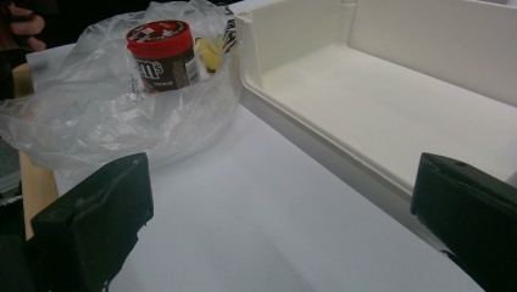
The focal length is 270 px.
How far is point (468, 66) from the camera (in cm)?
28.2
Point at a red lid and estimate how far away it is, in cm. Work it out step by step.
Position in the image: (160, 39)
Opposite edges: (128, 45), (190, 33)
Apparent span = sqrt((190 - 128)**2 + (45 - 33)**2) = 63 px
Actual span ~ 6.1 cm
Distance from the camera = focal length * actual span / apparent span = 270 * 6.1 / 63 = 26.1 cm
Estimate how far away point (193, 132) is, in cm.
22.4
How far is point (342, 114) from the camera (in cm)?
27.0
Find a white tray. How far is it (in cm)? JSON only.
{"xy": [388, 72], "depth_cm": 32.5}
